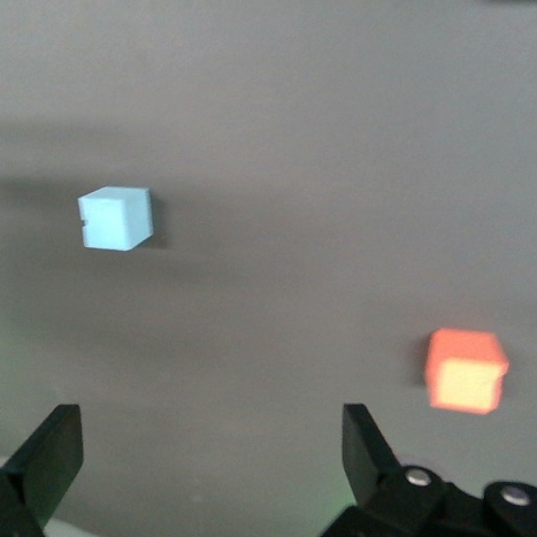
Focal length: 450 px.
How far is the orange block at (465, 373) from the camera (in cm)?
51.2
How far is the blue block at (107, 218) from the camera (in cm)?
54.3
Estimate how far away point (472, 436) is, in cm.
57.2
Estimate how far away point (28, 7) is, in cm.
49.9
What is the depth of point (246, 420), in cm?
65.8
